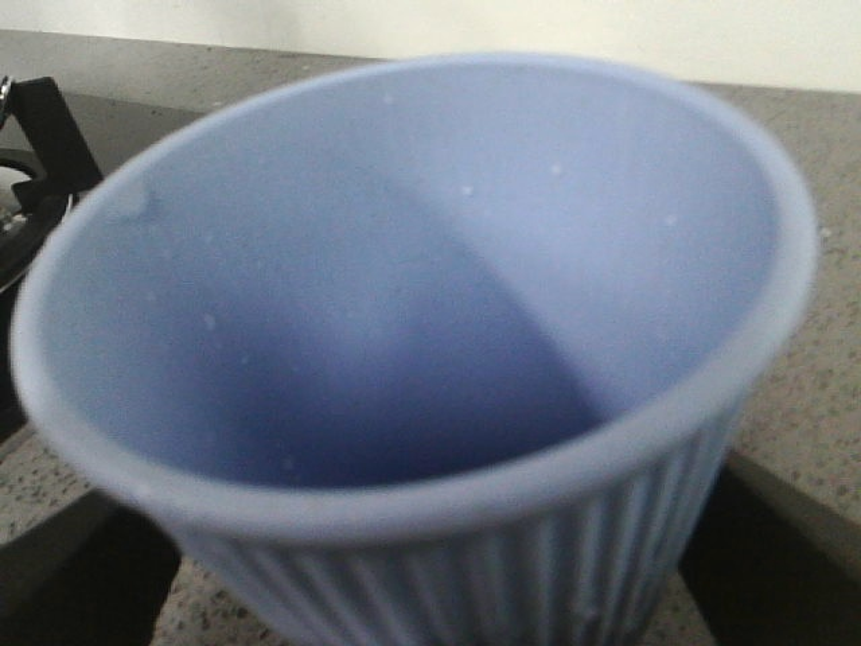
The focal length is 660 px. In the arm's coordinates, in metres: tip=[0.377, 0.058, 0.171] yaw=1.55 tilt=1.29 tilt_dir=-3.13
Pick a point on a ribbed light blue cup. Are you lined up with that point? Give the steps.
Ribbed light blue cup: at (413, 333)
Going straight down, the gripper lands at: (470, 625)
Gap right in the image ≈ -0.001 m
Gap up in the image ≈ 0.022 m
Image right, in the arm's axes = (cos(yaw), sin(yaw)) = (cos(1.55), sin(1.55)) = (0.021, 1.000)
Image up, in the arm's axes = (-sin(yaw), cos(yaw)) = (-1.000, 0.021)
Move = gap right * image right + gap up * image up = -0.001 * (0.021, 1.000) + 0.022 * (-1.000, 0.021) = (-0.022, -0.001) m
Target = tip + move = (0.377, 0.058) + (-0.022, -0.001) = (0.355, 0.057) m
Length of the move = sqrt((-0.022)^2 + (-0.001)^2) = 0.022 m
Lined up (within 0.02 m)? 0.022 >= 0.02, so no
